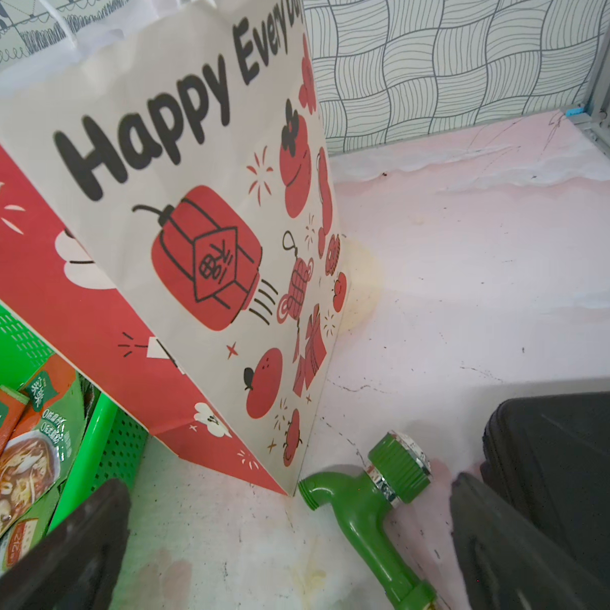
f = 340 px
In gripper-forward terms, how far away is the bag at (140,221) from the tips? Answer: Around 4.7 cm forward.
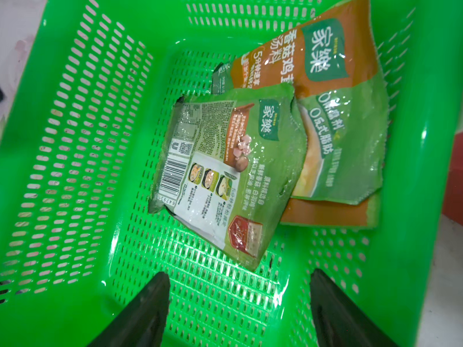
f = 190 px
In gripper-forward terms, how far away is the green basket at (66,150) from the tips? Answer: Around 9.5 cm forward.
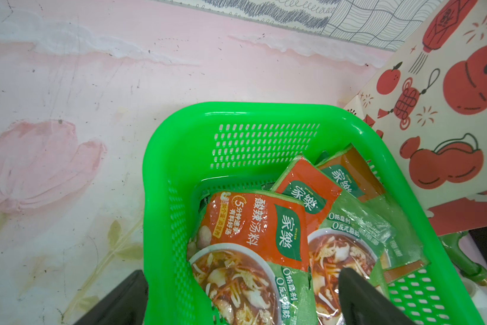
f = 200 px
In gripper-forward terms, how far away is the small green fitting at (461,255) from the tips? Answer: Around 14.9 cm forward.
